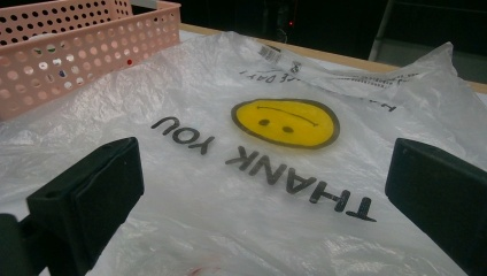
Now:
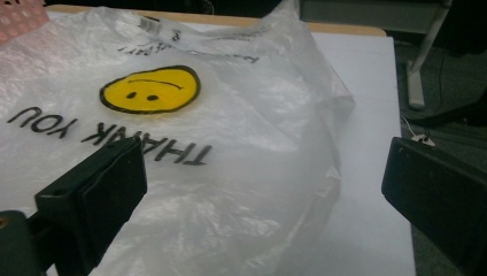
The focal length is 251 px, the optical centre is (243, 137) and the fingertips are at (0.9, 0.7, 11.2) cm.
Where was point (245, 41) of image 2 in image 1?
[377, 87]
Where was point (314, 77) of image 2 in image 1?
[472, 142]
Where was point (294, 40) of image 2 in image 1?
[443, 96]
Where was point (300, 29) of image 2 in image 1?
[456, 86]
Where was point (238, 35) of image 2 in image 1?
[370, 79]
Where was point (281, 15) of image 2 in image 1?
[426, 66]
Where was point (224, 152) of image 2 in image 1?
[388, 209]
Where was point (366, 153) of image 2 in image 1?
out of view
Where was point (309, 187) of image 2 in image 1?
out of view
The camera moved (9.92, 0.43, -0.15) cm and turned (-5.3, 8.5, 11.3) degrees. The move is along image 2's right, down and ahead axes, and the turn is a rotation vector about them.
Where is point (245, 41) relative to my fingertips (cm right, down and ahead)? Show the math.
Same point in image 1: (377, 87)
Lens distortion: small
Without the rotation = (377, 87) rotated by (5.3, -8.5, -11.3) degrees = (322, 45)
Shift in x = 322 - 245 = 77 px
Pixels from centre = 322 - 243 = 79 px
Depth = (focal length * move right - pixels from centre * move ahead) / shift = (251 * 9.92 - 79 * (-0.15)) / 77 = (2489.92 - (-11.85)) / 77 = 2501.77 / 77 = 32.5 cm
Right of the camera = (x - centre x) * depth / focal length = (245 - 243) * 32.5 / 251 = 0.3 cm
Down from the camera = (y - centre y) * depth / focal length = (41 - 137) * 32.5 / 251 = -12.4 cm
Offset = (right, down, depth) - fingertips = (0.3, -12.4, 32.5) - (0.9, 0.7, 11.2) = (-0.6, -13.1, 21.3) cm
Is that point where the fingertips would close? no
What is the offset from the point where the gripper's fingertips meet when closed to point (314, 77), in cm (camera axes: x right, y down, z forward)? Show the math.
Same point in image 1: (472, 142)
Lens distortion: small
Without the rotation = (472, 142) rotated by (5.3, -8.5, -11.3) degrees = (408, 83)
Shift in x = 408 - 314 = 94 px
Pixels from centre = 408 - 243 = 165 px
Depth = (focal length * move right - pixels from centre * move ahead) / shift = (251 * 9.92 - 165 * (-0.15)) / 94 = (2489.92 - (-24.75)) / 94 = 2514.67 / 94 = 26.8 cm
Right of the camera = (x - centre x) * depth / focal length = (314 - 243) * 26.8 / 251 = 7.6 cm
Down from the camera = (y - centre y) * depth / focal length = (77 - 137) * 26.8 / 251 = -6.4 cm
Offset = (right, down, depth) - fingertips = (7.6, -6.4, 26.8) - (0.9, 0.7, 11.2) = (6.7, -7.1, 15.6) cm
Is that point where the fingertips would close? no
